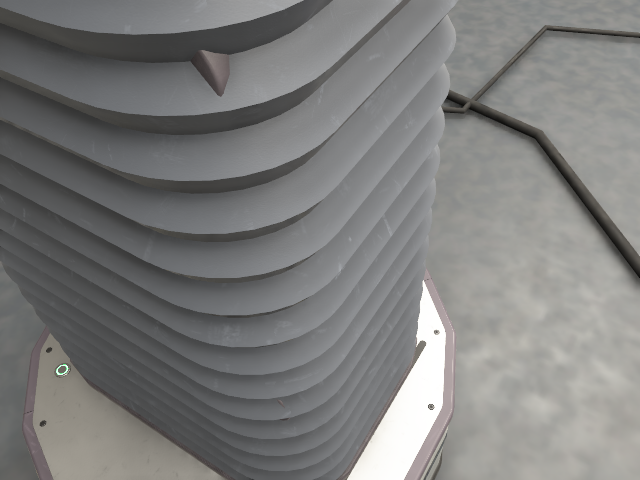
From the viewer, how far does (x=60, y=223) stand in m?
0.428

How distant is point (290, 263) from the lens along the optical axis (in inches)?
14.01

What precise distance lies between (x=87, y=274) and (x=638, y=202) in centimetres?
122.7

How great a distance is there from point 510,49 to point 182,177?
1666 millimetres

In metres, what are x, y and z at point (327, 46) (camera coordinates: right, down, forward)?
(0.004, -0.093, 0.282)

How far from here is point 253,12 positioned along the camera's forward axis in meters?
0.236

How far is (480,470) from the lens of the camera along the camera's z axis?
0.933 meters

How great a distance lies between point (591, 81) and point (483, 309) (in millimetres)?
856

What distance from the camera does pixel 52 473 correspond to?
0.706 metres

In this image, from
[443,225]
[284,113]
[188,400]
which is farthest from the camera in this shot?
[443,225]

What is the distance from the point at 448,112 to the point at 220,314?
1.275 metres

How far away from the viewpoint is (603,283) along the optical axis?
1.160 m

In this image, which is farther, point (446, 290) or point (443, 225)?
point (443, 225)

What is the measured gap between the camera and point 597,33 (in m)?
1.740

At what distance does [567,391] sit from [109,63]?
97.6 cm

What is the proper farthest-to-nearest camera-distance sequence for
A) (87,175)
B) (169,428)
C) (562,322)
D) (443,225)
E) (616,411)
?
(443,225) > (562,322) > (616,411) > (169,428) > (87,175)

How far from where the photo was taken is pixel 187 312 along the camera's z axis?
41.4 centimetres

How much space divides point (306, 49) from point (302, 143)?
4.8 cm

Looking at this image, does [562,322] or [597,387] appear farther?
[562,322]

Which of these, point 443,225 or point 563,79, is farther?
point 563,79

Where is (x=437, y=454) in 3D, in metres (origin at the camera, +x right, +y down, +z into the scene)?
(0.155, 0.284, 0.776)

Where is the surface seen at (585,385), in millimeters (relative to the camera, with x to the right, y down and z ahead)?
(461, 253, 1019)

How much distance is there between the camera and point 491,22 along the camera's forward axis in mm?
1847
